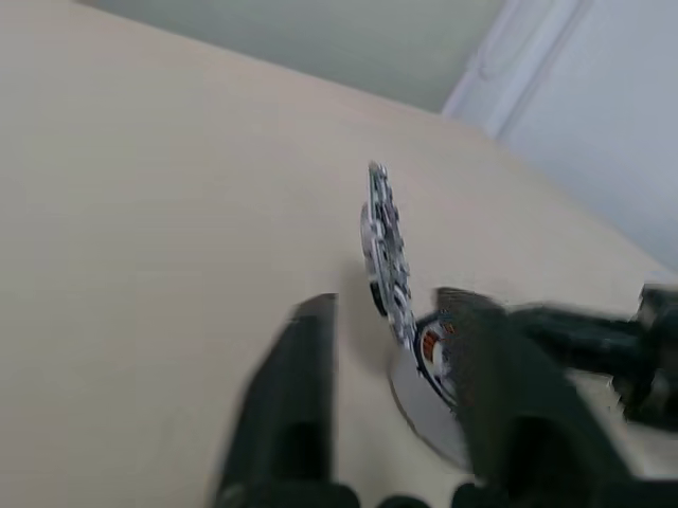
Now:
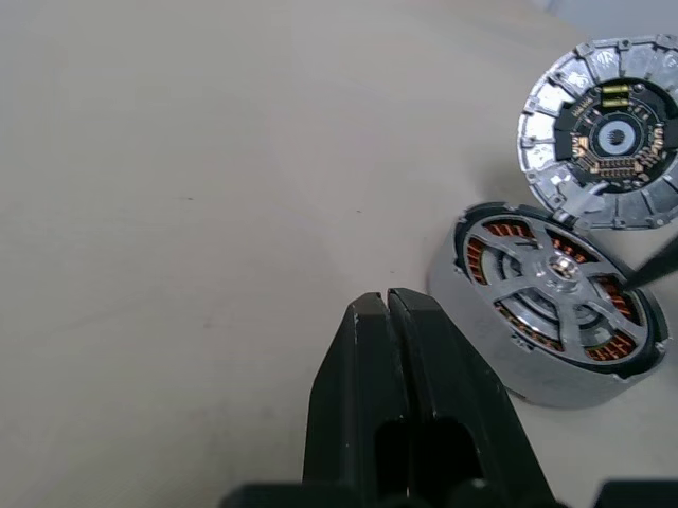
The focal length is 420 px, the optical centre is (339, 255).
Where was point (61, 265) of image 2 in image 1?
[48, 349]
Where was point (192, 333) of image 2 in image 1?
[160, 420]
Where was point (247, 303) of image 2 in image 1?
[210, 394]
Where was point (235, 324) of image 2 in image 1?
[199, 413]
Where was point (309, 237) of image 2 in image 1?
[269, 335]
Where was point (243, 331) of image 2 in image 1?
[204, 420]
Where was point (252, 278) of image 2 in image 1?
[216, 371]
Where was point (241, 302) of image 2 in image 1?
[205, 392]
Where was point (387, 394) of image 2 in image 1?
on the gripper
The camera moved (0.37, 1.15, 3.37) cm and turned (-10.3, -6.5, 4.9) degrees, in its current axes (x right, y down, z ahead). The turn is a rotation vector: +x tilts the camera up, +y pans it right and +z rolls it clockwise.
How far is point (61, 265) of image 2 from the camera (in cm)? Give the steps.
Match in image 1: (48, 349)
Lens distortion: small
Corrected for the turn = (48, 349) rotated by (10.3, 6.5, -4.9) degrees = (125, 289)
Parallax in x = 125 - 61 = 64 px
Pixels from centre = 125 - 339 = -214 px
Depth = (focal length × move right - pixels from centre × move ahead) / parallax = (420 × 0.37 - (-214) × 3.37) / 64 = (155.4 - (-721.18)) / 64 = 876.58 / 64 = 13.7 cm
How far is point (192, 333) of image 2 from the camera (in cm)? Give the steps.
Match in image 1: (160, 420)
Lens distortion: small
Corrected for the turn = (160, 420) rotated by (10.3, 6.5, -4.9) degrees = (232, 345)
Parallax in x = 232 - 192 = 40 px
Pixels from centre = 232 - 339 = -107 px
Depth = (focal length × move right - pixels from centre × move ahead) / parallax = (420 × 0.37 - (-107) × 3.37) / 40 = (155.4 - (-360.59)) / 40 = 515.99 / 40 = 12.9 cm
